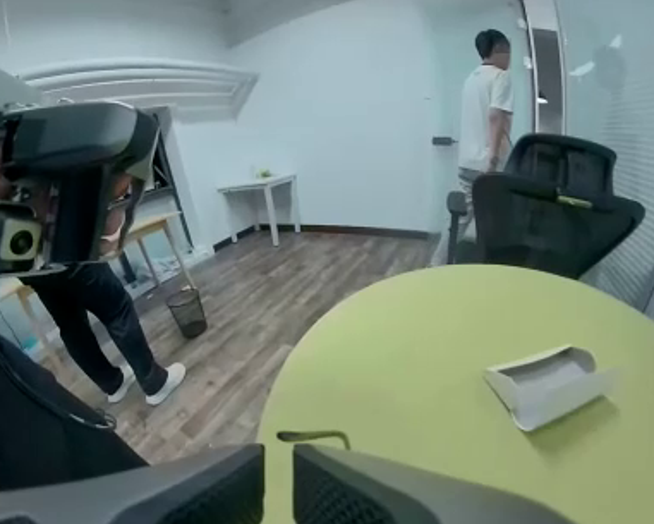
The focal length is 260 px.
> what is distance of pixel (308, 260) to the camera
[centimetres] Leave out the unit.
258.9
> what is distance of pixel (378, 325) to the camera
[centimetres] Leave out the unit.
39.9
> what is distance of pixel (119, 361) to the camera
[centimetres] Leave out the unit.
121.8
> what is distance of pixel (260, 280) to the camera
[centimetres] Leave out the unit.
221.9
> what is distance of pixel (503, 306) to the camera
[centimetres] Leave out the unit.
42.6
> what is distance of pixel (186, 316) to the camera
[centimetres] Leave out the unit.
149.0
